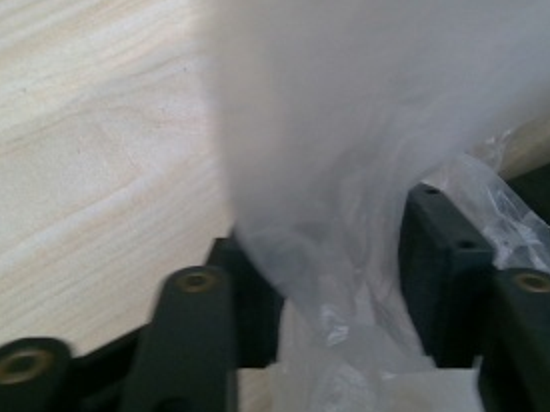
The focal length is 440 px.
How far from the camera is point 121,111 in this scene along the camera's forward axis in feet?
0.484

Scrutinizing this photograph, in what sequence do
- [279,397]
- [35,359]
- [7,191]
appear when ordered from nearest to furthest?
1. [35,359]
2. [279,397]
3. [7,191]

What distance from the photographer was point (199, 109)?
0.484ft

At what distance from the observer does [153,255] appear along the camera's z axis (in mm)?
140

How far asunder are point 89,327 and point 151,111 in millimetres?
71

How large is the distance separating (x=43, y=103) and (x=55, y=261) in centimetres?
5.2

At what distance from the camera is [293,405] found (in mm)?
119

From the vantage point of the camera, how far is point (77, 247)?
0.140 meters

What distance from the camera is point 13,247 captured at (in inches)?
5.53

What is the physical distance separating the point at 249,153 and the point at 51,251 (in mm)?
69

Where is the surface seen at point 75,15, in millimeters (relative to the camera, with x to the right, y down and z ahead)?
(-67, -64, 153)

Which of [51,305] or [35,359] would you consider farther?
[51,305]

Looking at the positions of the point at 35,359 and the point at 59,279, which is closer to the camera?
the point at 35,359

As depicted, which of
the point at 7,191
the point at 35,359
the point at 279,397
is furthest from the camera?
the point at 7,191

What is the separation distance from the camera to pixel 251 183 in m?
0.133

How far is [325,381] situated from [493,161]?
0.088m

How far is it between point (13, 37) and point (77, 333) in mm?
100

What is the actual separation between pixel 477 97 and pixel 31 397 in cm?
13.8

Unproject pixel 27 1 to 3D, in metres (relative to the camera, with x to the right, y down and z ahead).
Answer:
(-0.083, -0.069, 0.154)

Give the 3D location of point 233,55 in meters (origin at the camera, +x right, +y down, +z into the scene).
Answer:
(-0.013, -0.049, 0.145)

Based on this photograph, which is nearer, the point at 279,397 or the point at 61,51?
the point at 279,397

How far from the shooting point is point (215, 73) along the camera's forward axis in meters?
0.146

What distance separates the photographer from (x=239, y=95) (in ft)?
0.462
